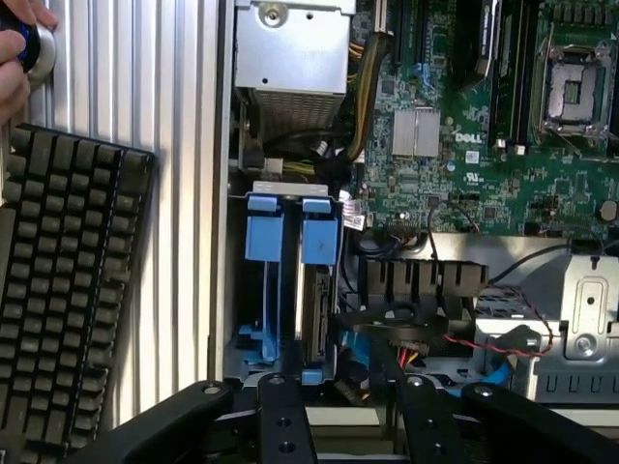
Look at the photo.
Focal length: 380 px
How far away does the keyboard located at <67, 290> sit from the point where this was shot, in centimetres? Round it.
35
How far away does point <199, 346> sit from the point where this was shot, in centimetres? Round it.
40
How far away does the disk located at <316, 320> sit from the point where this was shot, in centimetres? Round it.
24
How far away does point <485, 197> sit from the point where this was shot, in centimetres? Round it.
38
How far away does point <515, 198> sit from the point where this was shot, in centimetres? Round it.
38
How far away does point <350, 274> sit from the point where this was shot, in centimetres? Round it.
38
